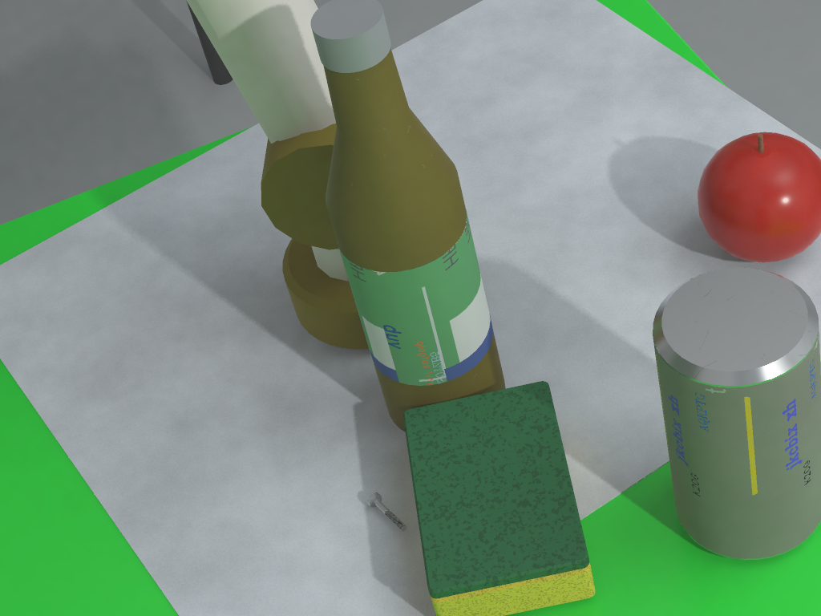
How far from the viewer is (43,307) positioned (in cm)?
96.9

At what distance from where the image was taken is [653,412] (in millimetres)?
832

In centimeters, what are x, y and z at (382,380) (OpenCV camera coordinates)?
(-1.3, 3.5, 83.5)

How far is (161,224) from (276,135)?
197 millimetres

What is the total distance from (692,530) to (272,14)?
29.5cm

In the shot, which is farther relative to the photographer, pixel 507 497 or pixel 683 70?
pixel 683 70

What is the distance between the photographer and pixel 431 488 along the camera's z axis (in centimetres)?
78.7

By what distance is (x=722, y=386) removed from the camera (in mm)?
681

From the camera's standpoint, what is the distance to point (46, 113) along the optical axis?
2.285m

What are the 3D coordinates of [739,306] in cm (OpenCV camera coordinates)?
(13.3, 0.0, 70.3)

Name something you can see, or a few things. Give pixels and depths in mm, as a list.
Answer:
- can (742, 410): 689 mm
- bottle (401, 224): 747 mm

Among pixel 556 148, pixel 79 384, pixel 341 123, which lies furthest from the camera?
pixel 556 148

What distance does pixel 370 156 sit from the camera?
2.410ft

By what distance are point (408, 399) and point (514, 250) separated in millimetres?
137

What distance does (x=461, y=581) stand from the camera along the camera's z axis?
74.8 cm

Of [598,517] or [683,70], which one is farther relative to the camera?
[683,70]

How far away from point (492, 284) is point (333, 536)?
174mm

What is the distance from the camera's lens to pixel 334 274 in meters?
0.887
